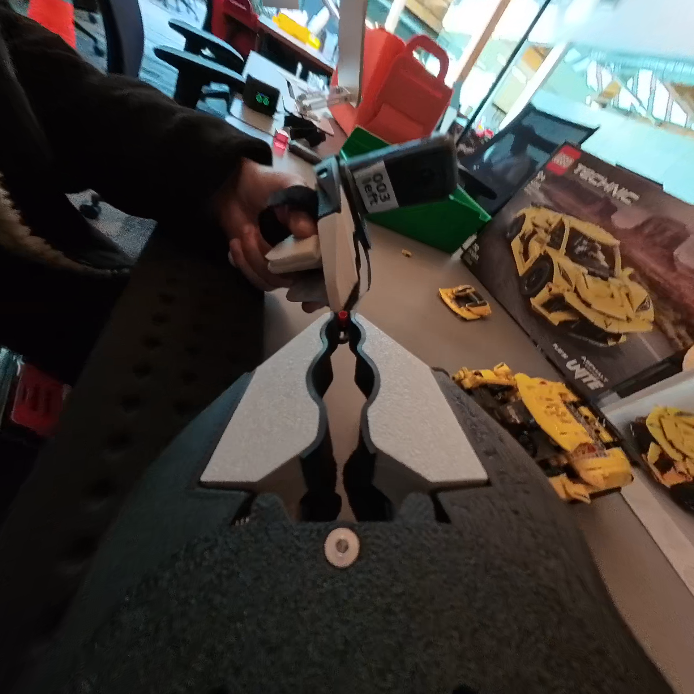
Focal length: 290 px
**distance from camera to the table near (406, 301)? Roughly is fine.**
42 centimeters

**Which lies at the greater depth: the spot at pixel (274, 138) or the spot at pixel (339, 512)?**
the spot at pixel (274, 138)

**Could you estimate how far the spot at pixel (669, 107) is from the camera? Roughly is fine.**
341 centimeters

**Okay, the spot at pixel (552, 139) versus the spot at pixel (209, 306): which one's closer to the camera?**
the spot at pixel (209, 306)

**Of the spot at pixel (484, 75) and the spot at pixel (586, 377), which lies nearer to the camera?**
the spot at pixel (586, 377)

